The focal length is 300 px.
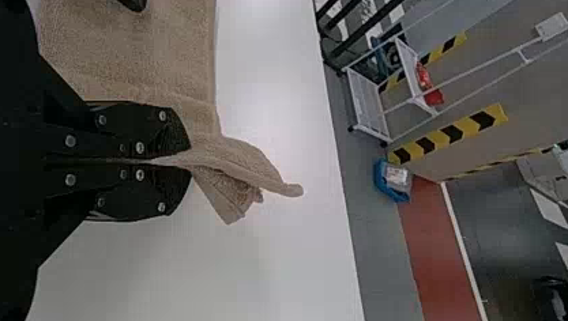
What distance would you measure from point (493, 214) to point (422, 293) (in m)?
2.217

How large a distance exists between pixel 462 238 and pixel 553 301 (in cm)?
213.4

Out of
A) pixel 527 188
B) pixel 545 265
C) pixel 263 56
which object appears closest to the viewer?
pixel 263 56

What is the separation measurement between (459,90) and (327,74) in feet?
2.940

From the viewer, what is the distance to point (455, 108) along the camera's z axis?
1891 mm

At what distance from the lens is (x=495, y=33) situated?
72.07 inches

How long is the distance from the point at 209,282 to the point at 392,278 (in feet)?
5.654

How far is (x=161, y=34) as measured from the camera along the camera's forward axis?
1.156 feet

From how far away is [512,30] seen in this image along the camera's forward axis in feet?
5.741

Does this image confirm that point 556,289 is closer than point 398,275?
No

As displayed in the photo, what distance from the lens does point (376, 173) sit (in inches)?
80.23

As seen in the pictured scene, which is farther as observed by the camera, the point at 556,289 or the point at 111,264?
the point at 556,289

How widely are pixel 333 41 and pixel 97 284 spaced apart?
249.9cm

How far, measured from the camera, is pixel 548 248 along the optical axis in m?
4.423

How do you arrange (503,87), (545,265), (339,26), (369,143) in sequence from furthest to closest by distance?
1. (545,265)
2. (339,26)
3. (369,143)
4. (503,87)

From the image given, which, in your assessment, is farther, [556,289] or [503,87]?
[556,289]

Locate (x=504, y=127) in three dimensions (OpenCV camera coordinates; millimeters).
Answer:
(1409, -213, 1840)

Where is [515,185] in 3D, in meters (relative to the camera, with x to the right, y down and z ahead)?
(3.740, 0.408, 4.653)

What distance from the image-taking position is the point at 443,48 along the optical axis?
2090 millimetres

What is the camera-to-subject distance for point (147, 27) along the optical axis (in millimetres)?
344

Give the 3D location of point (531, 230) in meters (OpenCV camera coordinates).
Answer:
(3.619, 1.026, 4.204)

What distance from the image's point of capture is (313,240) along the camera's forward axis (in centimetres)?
38.2

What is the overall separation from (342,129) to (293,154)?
165.0cm
